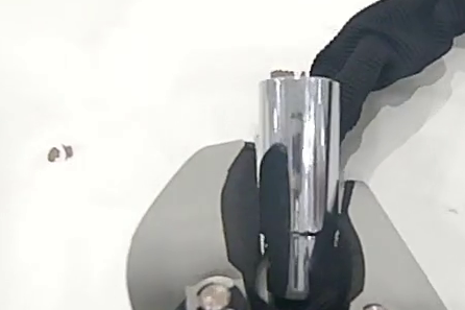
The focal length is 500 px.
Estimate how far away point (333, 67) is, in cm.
14.1
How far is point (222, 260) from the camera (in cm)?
9.7
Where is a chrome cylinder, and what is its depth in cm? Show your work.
Pixel: (296, 109)
Edges: (298, 75), (298, 299)
Apparent size = 299 - 75 = 224 px
Real size ≈ 5.1 cm
Depth = focal length · real size / apparent size = 500 · 5.1 / 224 = 11.4 cm
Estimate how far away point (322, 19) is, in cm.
16.5
